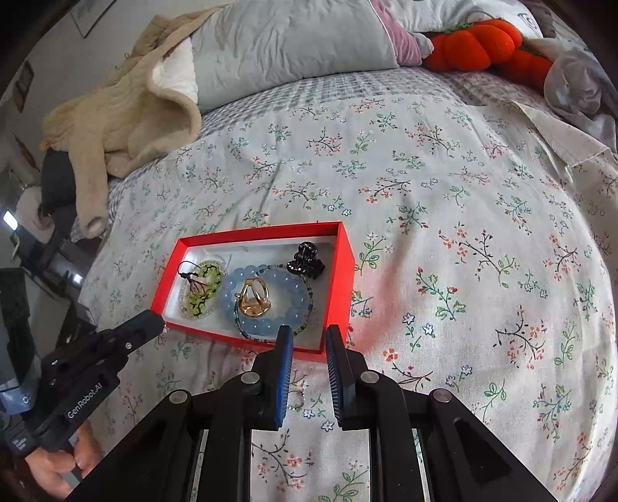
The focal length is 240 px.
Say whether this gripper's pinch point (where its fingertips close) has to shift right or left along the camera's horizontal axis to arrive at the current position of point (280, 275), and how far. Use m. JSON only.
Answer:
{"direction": "left", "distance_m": 0.023}

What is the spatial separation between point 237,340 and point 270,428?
0.090m

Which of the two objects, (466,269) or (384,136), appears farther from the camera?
(384,136)

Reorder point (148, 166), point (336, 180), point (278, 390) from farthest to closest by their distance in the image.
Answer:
point (148, 166) > point (336, 180) > point (278, 390)

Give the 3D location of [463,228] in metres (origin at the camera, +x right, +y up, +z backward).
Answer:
(0.146, 0.041, -0.190)

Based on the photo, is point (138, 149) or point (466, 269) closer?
point (466, 269)

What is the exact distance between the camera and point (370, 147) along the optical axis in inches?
11.87

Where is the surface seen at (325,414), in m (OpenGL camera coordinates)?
(0.012, -0.107, -0.155)

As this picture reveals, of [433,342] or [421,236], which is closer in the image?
[433,342]

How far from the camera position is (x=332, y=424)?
0.492 ft

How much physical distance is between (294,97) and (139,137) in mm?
606

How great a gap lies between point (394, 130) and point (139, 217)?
552mm

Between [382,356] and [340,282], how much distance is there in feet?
0.211

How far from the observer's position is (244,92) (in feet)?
1.726

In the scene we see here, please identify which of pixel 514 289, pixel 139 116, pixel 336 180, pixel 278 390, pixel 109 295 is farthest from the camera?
pixel 139 116

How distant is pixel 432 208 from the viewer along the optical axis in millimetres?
208

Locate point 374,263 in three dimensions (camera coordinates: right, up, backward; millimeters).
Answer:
(57, 8, -206)

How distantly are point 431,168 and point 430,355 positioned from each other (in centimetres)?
22.7

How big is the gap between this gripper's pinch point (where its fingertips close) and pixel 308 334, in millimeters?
18

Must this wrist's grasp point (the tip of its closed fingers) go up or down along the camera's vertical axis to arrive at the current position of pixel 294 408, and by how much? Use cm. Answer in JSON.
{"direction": "down", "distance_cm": 6.9}

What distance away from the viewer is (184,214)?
0.364 meters

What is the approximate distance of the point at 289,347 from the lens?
101 millimetres

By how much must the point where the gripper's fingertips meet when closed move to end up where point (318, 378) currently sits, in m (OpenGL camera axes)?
(0.006, -0.045, -0.039)

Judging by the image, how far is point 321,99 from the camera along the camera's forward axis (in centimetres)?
35.5

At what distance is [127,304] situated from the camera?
0.291 metres

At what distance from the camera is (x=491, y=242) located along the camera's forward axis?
6.90 inches

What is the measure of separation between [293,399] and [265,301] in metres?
0.080
